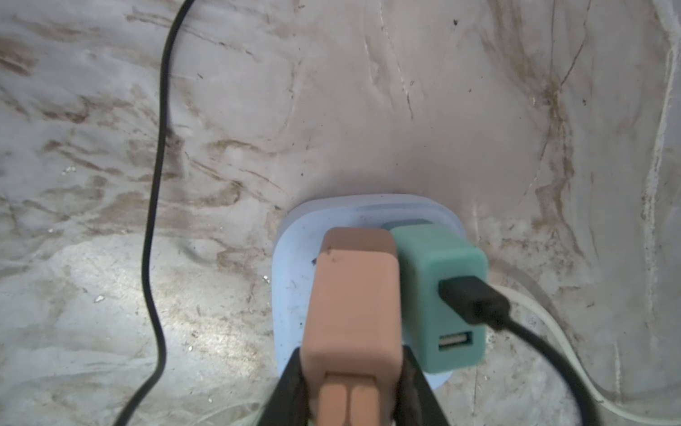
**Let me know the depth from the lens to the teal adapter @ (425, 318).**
102 mm

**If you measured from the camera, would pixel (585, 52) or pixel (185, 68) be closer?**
pixel (185, 68)

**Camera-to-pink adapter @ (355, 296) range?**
86 mm

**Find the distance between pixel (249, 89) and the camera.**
147 mm

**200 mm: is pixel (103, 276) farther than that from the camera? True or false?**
false

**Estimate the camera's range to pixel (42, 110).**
135 mm

